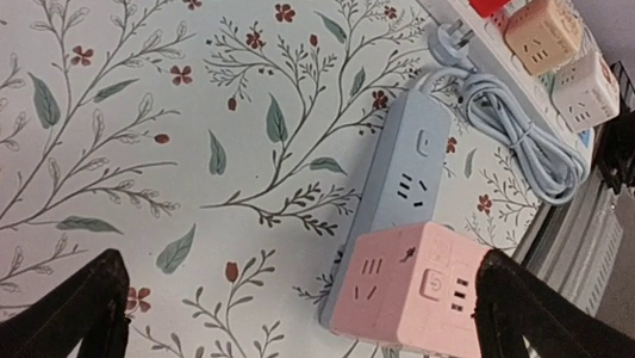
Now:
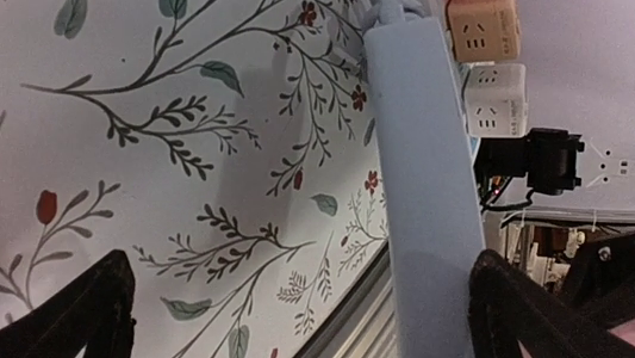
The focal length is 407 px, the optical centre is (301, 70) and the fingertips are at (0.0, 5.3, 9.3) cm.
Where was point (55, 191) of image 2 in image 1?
[235, 261]
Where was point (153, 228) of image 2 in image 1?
[303, 273]
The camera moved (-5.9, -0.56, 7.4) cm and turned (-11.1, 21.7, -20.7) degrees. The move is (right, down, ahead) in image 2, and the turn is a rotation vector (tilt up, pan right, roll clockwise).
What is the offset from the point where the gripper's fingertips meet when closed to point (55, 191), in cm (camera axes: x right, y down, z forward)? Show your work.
Match in image 1: (235, 261)
Lens distortion: significant, but it mostly cancels in the depth
Corrected for the turn = (235, 261) rotated by (11.1, -21.7, 20.7) degrees = (11, 129)
Parallax in y = 129 - 191 = -62 px
Pixels from centre = 129 - 70 = 59 px
Depth = (focal length × move down - pixels from centre × move ahead) / parallax = (407 × (-0.56) - 59 × 7.4) / (-62) = (-227.92 - 436.6) / (-62) = -664.52 / (-62) = 10.7 cm
Right of the camera ≈ -7.7 cm
Down from the camera ≈ 3.8 cm
Offset = (right, down, depth) - fingertips = (-7.7, 3.8, 10.7) - (0.0, 5.3, 9.3) = (-7.7, -1.5, 1.4) cm
Between the fingers? no
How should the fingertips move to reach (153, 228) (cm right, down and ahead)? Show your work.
Match in image 1: (303, 273)
Lens distortion: too large to triangulate
Depth by eye ≈ 14.2 cm
Right of the camera ≈ -5.7 cm
Down from the camera ≈ 6.1 cm
Offset = (right, down, depth) - fingertips = (-5.7, 6.1, 14.2) - (0.0, 5.3, 9.3) = (-5.7, 0.8, 4.9) cm
Between the fingers? no
